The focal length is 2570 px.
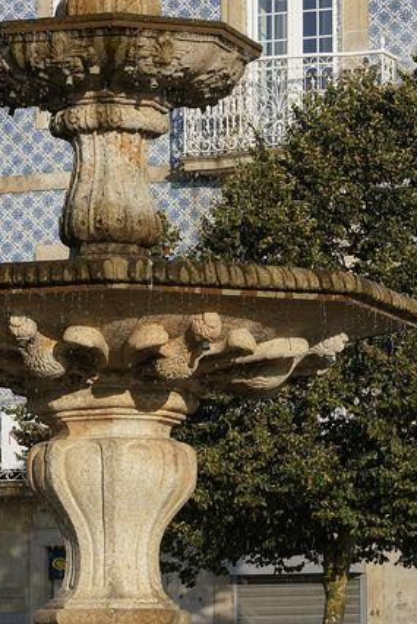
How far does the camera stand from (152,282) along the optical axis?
40.8ft

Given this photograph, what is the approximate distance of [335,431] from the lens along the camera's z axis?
22416 millimetres

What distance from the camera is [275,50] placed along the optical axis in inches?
1118

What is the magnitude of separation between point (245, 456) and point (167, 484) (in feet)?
28.4

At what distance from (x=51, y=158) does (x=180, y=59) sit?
15.9 m

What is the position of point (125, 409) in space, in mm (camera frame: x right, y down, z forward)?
(-436, 512, 13432)

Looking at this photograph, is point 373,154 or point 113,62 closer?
point 113,62

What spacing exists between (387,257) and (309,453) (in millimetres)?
1813

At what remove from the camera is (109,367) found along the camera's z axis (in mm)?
13174

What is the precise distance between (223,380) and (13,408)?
11396 mm

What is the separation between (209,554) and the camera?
2301 centimetres

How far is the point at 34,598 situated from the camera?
2856cm

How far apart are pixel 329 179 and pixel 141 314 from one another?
9837 mm

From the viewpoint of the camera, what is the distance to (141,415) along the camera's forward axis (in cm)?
1349

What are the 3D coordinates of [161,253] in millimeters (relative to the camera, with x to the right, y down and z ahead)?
(-416, -520, 22820)

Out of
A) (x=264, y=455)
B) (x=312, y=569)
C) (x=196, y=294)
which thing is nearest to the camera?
(x=196, y=294)

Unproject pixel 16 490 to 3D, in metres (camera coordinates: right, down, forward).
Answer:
(-2.12, 1.97, 28.42)

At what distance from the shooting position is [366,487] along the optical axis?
22137 millimetres

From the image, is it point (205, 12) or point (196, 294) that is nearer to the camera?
point (196, 294)

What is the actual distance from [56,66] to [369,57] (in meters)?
14.2

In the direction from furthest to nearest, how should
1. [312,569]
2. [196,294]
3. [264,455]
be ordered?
[312,569], [264,455], [196,294]

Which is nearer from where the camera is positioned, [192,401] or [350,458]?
[192,401]

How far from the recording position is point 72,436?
13.5 metres
